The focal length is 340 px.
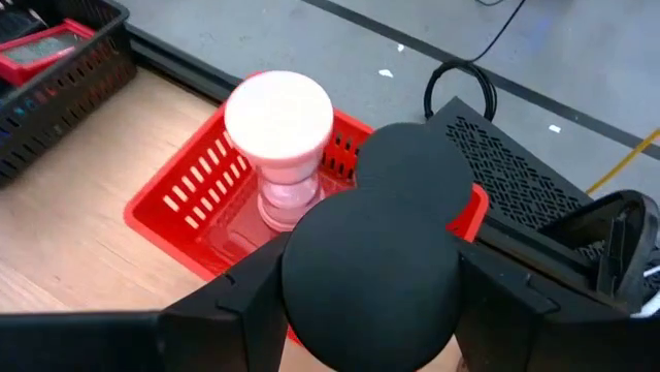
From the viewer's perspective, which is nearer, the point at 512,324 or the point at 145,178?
the point at 512,324

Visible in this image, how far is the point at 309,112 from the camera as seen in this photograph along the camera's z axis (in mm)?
140

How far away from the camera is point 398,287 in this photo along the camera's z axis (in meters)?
0.08

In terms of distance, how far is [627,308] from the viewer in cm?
18.9

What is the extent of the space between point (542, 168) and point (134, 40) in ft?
2.12

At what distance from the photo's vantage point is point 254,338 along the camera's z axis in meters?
0.07

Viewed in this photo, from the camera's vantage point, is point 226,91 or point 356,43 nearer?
point 226,91

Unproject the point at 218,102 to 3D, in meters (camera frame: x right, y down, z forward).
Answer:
(-0.089, -0.068, 0.265)

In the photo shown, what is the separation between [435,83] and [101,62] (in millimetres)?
1378

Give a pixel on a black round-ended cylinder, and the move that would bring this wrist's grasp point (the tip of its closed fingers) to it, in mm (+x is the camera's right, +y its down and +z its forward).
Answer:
(376, 248), offset (1, -3, -22)

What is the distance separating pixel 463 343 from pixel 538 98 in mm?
1644

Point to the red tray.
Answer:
(176, 202)

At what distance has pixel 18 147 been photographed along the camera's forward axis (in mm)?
208

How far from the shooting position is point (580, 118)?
1.39 metres

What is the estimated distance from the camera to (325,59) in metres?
1.47

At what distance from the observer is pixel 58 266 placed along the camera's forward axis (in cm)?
20.5

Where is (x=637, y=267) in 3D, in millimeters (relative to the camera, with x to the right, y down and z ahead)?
(183, 47, 198)

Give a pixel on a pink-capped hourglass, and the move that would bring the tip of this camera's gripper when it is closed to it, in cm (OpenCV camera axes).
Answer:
(279, 140), offset (-3.1, -3.8, 2.4)

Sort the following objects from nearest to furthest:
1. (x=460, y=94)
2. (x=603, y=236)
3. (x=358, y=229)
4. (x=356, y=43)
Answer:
(x=358, y=229), (x=603, y=236), (x=460, y=94), (x=356, y=43)

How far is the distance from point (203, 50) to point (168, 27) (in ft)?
0.51
